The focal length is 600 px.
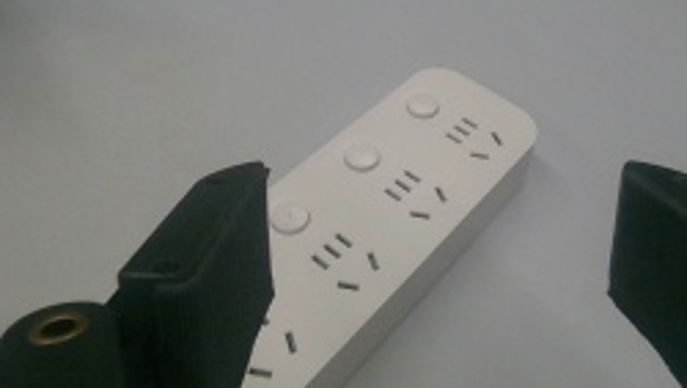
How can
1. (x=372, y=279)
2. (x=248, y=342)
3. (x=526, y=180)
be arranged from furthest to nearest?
(x=526, y=180) → (x=372, y=279) → (x=248, y=342)

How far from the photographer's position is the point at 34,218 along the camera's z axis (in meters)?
0.270

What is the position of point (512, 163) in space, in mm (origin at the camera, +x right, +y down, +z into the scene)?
(73, -13, 254)

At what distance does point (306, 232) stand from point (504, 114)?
0.363 ft

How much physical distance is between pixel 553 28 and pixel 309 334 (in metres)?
0.262

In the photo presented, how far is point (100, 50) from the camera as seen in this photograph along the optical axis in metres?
0.341

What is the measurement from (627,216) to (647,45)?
0.310 meters

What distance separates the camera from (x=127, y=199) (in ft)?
0.913

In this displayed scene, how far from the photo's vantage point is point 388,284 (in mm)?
218

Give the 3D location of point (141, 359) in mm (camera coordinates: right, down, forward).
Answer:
(-24, 20, 73)

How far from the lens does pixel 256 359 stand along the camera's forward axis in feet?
0.656

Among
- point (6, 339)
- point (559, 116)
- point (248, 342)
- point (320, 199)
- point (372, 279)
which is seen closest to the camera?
point (6, 339)

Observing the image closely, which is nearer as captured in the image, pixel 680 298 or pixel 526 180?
pixel 680 298

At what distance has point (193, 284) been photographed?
0.072 meters

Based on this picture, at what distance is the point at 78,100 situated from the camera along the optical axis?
1.037 feet

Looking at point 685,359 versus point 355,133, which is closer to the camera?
point 685,359

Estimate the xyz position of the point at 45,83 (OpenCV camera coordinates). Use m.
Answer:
(-0.158, -0.059, 0.323)

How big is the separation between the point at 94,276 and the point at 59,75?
133 mm

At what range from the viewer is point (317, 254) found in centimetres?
22.5

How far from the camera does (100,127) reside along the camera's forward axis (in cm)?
30.5

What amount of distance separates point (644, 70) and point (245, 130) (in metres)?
0.236

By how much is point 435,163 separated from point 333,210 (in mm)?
49

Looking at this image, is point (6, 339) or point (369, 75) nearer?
point (6, 339)
